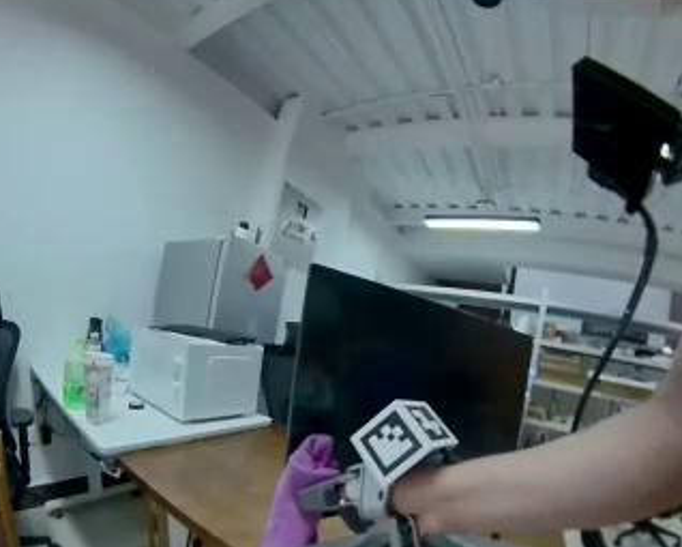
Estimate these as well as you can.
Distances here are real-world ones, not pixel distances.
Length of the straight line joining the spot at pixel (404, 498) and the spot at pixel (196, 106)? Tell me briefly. About 2.28 m, straight-line.
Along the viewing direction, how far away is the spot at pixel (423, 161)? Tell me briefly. 2.92 m from the camera.
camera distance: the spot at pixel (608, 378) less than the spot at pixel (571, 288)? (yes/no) Yes
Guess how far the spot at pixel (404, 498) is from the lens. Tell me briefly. 0.25 m or so.
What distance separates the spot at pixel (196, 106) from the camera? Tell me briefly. 1.93 m.
